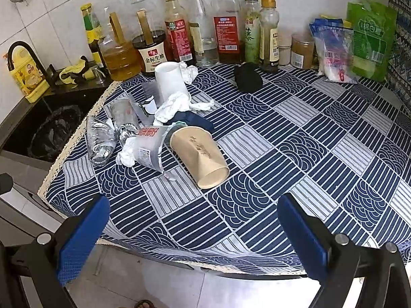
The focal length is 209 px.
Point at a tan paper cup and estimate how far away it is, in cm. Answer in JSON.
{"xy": [199, 156], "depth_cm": 28.6}
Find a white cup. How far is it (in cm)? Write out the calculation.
Position in the image: (170, 80)
Endpoints: (158, 84), (182, 77)
Apparent size = sqrt((182 - 158)**2 + (84 - 77)**2) = 25 px
Real size ~ 5.3 cm
Distance from the camera = focal length * real size / apparent size = 209 * 5.3 / 25 = 44.3 cm
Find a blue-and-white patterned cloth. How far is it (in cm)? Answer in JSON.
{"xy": [313, 151], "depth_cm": 31.8}
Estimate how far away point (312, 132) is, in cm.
34.4
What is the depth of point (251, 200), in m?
0.287
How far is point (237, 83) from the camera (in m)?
0.458
